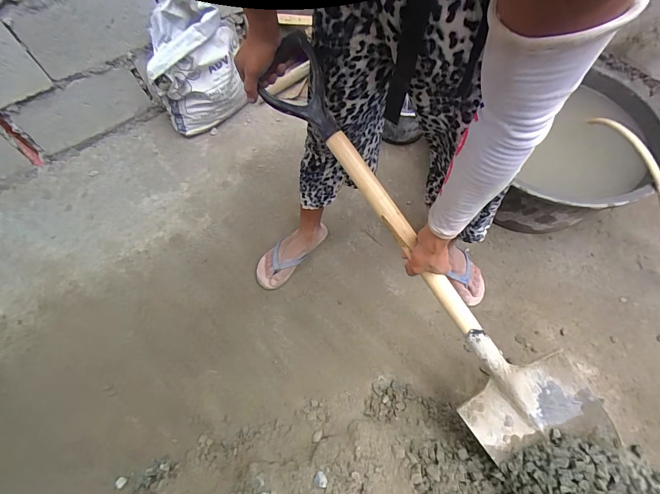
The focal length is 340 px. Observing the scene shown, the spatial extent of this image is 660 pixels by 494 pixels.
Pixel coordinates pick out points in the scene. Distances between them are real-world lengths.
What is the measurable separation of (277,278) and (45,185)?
97.1 centimetres

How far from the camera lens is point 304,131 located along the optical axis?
1325 millimetres

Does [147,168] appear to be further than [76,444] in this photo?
Yes

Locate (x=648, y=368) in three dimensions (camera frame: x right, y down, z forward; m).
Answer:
(0.857, 0.328, 0.921)

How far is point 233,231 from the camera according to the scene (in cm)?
114.7

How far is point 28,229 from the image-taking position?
3.920 feet

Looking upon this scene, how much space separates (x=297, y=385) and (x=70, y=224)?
0.973 meters

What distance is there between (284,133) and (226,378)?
907 millimetres

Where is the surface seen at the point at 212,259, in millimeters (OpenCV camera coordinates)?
(-376, 40, 1094)

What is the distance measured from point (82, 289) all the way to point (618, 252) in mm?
1704

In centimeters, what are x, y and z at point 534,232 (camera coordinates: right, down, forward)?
(65.8, -4.6, 110.2)

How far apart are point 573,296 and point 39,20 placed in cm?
178.2

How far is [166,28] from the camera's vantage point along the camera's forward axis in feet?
3.848

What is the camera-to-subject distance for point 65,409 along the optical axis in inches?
35.25

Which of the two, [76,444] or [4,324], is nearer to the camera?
[76,444]

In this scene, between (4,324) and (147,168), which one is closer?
(4,324)

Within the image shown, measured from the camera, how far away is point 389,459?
718 millimetres

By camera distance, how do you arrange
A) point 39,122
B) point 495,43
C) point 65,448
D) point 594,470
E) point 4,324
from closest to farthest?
point 495,43
point 594,470
point 65,448
point 4,324
point 39,122

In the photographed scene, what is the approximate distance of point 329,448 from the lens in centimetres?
74.9

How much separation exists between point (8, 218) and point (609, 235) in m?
2.056

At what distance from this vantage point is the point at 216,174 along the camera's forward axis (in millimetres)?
1257

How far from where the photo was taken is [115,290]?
41.86 inches

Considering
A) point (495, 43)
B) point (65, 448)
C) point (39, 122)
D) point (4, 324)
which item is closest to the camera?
point (495, 43)
